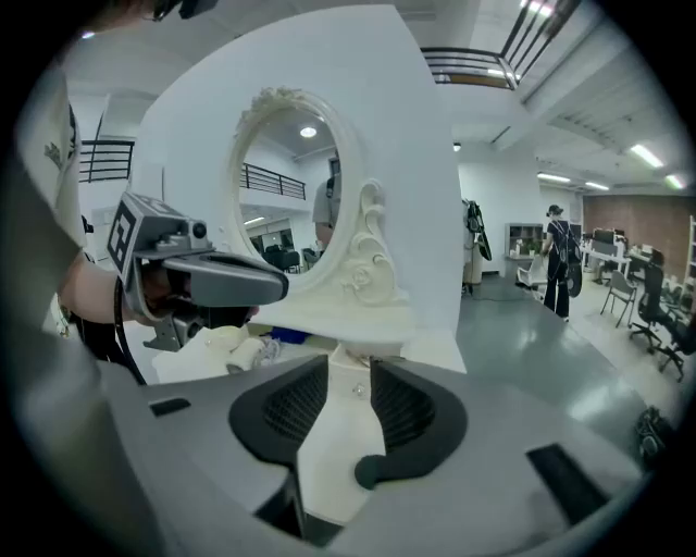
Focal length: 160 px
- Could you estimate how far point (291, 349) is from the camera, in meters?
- 0.447 meters
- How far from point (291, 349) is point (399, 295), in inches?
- 13.7 inches
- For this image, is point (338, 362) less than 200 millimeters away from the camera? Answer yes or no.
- no
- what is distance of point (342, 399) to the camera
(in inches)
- 10.9 inches
